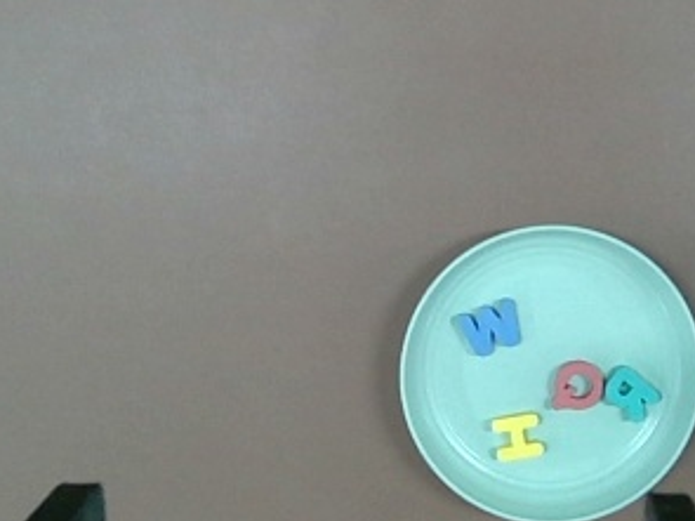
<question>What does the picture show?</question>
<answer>A round mint plate holding four colourful letters sits on a plain grey-brown surface, with dark gripper tips at the bottom edge.</answer>
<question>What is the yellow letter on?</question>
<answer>On the plate.</answer>
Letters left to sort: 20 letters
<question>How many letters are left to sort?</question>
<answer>There are 20 letters left to sort.</answer>
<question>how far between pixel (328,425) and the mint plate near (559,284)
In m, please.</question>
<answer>approx. 0.185m</answer>
